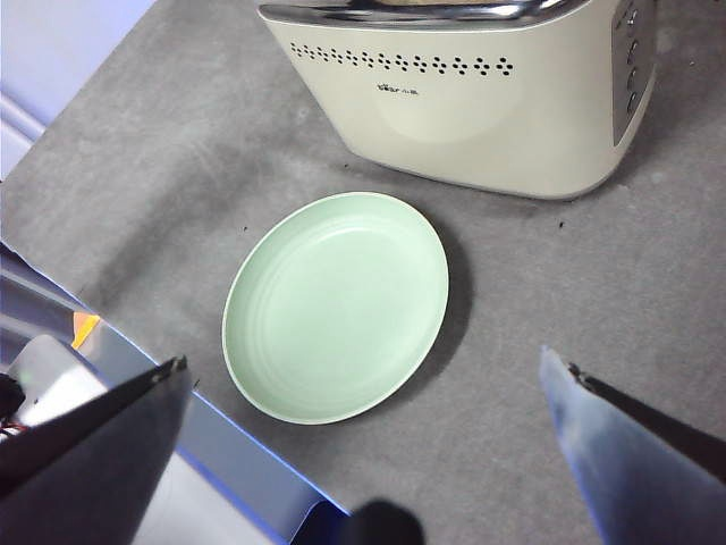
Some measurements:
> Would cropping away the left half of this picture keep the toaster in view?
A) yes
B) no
A
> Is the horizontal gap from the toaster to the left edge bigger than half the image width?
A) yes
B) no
A
